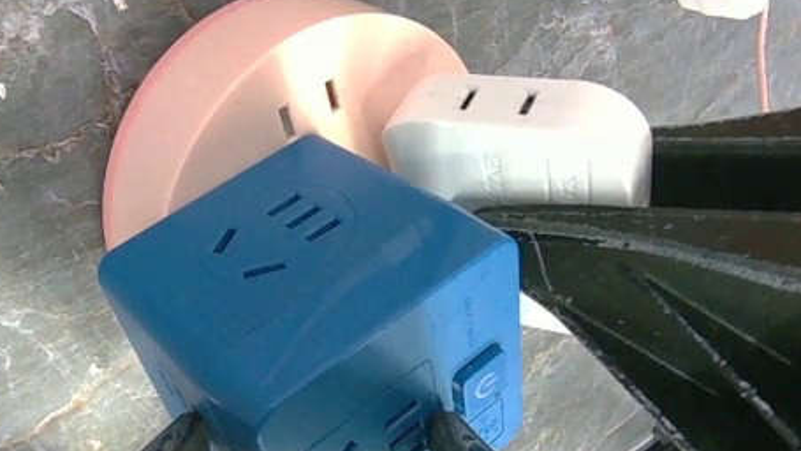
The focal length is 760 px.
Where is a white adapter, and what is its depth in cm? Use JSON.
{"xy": [495, 141], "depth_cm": 15.1}
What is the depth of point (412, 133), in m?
0.160
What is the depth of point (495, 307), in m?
0.138
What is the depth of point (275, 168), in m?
0.157
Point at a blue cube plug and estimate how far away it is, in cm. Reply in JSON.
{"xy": [314, 296], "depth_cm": 13.0}
